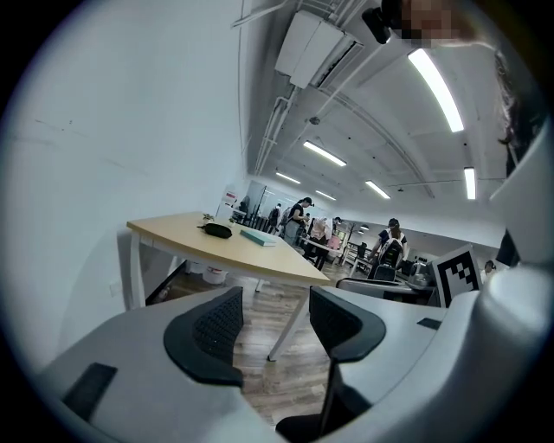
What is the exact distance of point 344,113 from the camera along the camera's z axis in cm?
228.1

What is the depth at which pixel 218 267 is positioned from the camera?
50.2cm

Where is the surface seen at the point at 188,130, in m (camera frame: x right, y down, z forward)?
(-0.606, -0.621, 0.680)

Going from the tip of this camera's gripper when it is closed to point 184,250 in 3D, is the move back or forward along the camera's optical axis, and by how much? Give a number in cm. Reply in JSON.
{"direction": "forward", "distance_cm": 34.7}

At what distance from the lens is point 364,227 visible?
212.63 inches

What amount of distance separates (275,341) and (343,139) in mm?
4506

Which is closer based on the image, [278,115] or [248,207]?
[278,115]

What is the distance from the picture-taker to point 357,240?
559.7 centimetres

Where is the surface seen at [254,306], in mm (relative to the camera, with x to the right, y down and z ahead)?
(-245, 932, 1264)

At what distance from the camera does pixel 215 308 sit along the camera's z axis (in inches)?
2.37

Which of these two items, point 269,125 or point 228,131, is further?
point 269,125

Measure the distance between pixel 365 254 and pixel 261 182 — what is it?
17.895 feet

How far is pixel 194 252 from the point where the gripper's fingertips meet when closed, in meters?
0.498

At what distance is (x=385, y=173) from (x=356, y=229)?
2.901m

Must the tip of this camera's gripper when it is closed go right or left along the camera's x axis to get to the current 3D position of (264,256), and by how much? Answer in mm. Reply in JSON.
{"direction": "left", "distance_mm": 78}

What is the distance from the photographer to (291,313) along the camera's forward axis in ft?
4.356

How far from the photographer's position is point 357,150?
10.983 feet

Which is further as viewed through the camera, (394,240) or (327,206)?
(327,206)

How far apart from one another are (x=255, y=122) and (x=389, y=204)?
5.988m

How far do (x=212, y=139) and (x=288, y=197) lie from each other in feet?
14.748

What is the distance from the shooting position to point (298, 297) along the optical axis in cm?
175.1

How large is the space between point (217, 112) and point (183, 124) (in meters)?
0.540

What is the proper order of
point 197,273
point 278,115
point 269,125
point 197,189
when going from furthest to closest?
point 269,125 → point 278,115 → point 197,273 → point 197,189

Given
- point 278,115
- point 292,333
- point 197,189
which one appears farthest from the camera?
point 278,115

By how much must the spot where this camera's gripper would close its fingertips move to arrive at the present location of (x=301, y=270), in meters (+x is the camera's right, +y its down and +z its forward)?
(0.122, 0.210, 0.559)

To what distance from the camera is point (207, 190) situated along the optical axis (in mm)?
1585

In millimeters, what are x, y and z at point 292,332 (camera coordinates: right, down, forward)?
(91, 695, 666)
